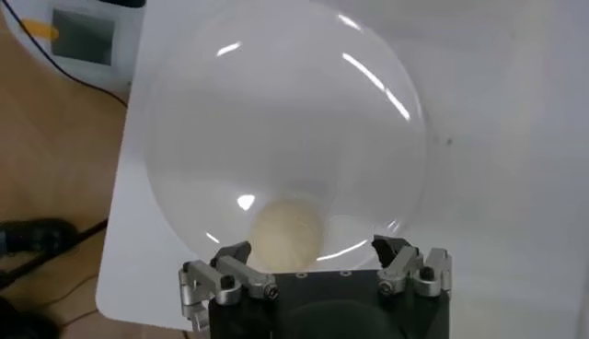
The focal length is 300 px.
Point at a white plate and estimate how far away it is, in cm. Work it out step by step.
Position in the image: (293, 122)
Edge pixels: (149, 131), (425, 138)
Size in pixels = √((425 − 149)² + (138 − 131)²) = 276 px
True size ≈ 31.7 cm
Distance from the camera = focal length × true size ÷ size in pixels = 300 × 31.7 ÷ 276 = 34.5 cm
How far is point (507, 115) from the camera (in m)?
0.38
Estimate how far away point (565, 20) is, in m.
0.38
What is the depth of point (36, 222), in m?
0.98
